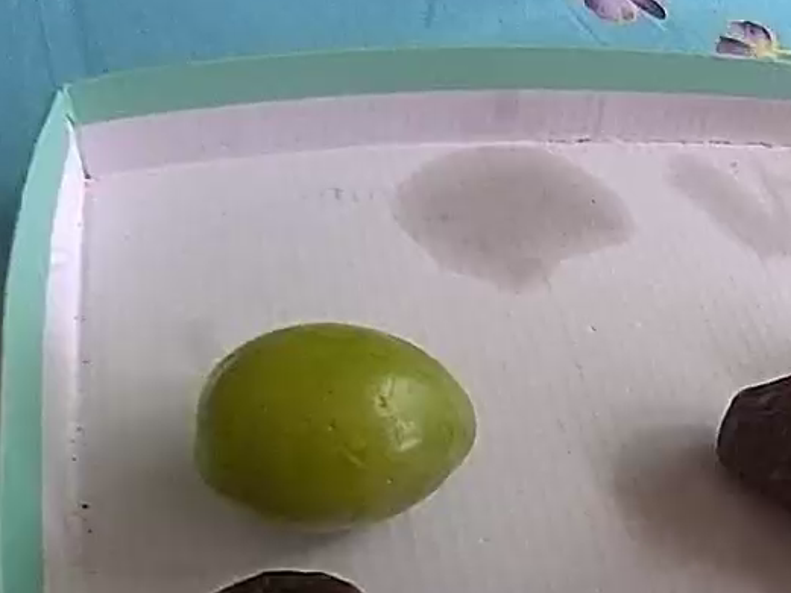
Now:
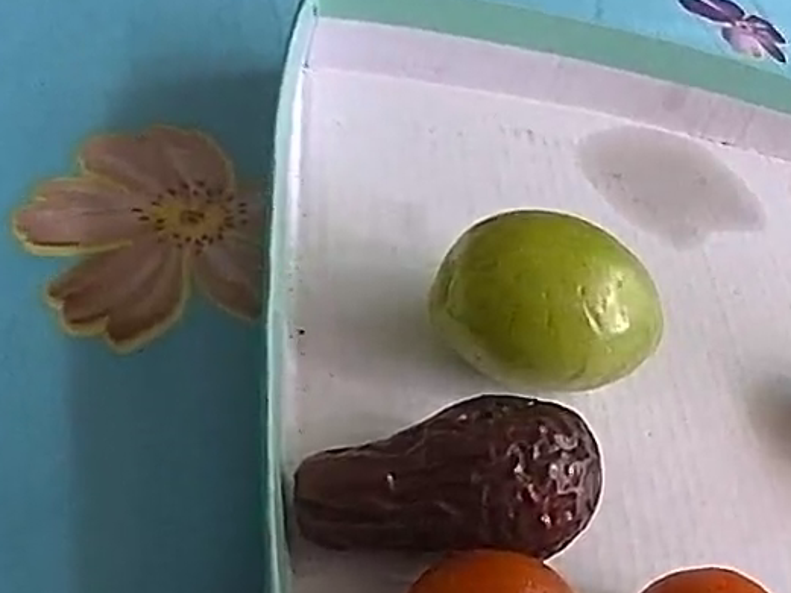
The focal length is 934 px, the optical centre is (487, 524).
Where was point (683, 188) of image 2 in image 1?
[526, 213]
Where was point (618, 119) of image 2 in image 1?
[446, 145]
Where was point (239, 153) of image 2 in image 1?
hidden
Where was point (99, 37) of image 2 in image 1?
out of view
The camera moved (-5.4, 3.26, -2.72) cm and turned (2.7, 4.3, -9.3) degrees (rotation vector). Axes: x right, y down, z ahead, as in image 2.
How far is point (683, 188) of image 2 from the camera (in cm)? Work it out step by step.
Same point in image 1: (526, 213)
Lens distortion: too large to triangulate
Depth by eye ≈ 26.4 cm
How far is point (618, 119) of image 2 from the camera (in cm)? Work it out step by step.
Same point in image 1: (446, 145)
Lens distortion: too large to triangulate
Depth by eye ≈ 27.0 cm
